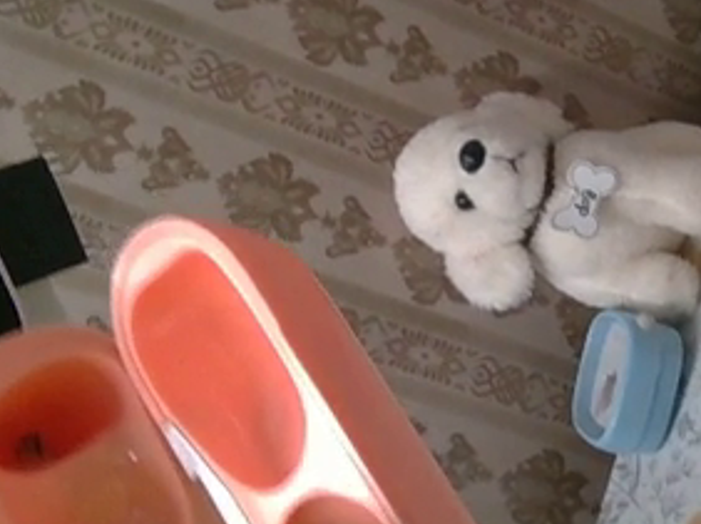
- depth at point x=575, y=517: 74.0 cm
- distance from camera to point x=130, y=480: 10.7 cm
- point x=473, y=316 or point x=50, y=368 farther away: point x=473, y=316
- point x=284, y=487 camera depth: 9.5 cm
- lens-to-point x=423, y=26 distance: 75.1 cm
- point x=18, y=492 depth estimate: 10.3 cm
